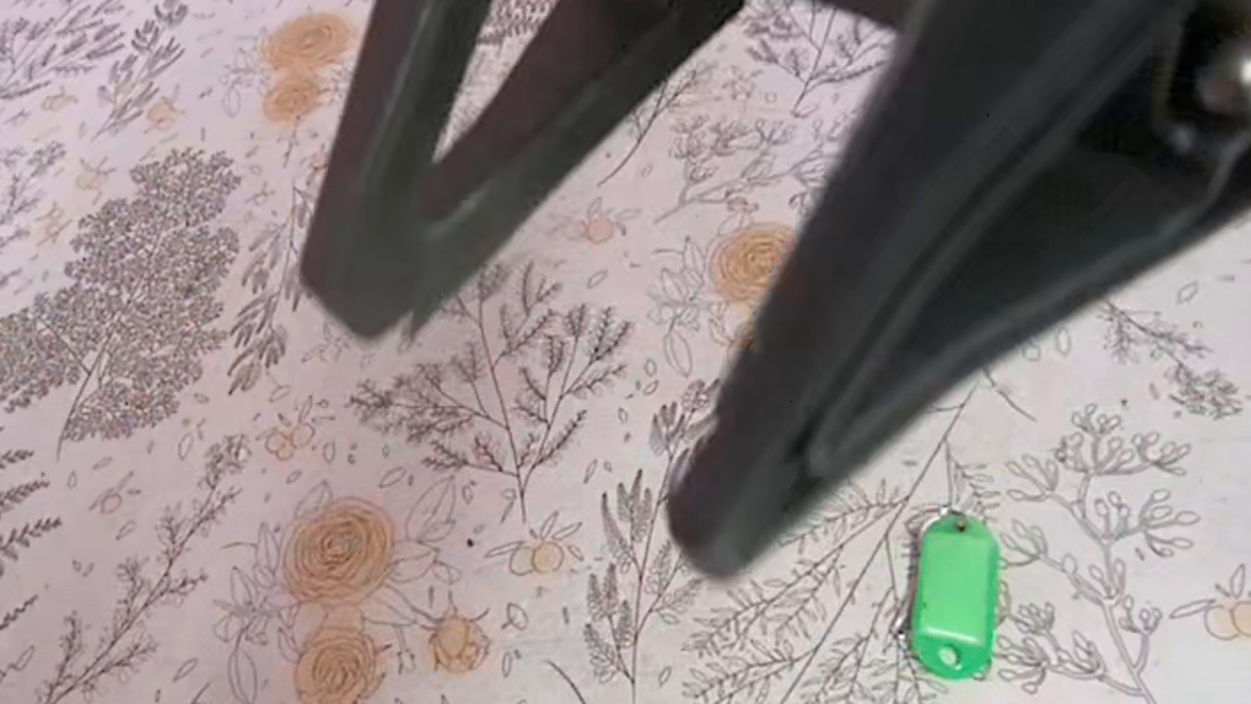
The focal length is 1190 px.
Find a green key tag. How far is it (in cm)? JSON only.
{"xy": [955, 545], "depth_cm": 35.5}
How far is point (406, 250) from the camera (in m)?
0.13
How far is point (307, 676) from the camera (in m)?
0.38
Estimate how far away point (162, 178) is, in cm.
54.0
